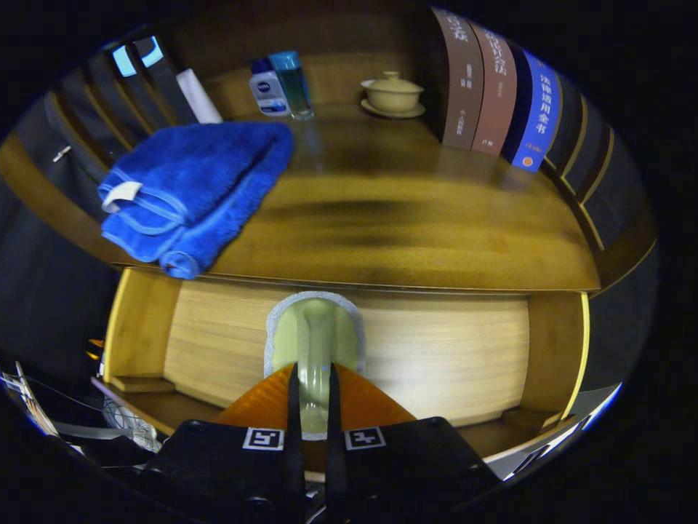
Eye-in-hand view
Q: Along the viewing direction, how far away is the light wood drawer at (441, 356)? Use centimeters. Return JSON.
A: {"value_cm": 22}
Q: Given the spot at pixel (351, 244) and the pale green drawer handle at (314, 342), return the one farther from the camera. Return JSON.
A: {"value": "spot at pixel (351, 244)"}
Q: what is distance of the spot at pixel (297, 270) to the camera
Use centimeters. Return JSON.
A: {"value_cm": 16}
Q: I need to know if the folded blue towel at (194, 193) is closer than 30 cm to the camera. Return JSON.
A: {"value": true}
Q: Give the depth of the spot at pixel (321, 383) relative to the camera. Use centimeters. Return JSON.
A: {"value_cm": 12}
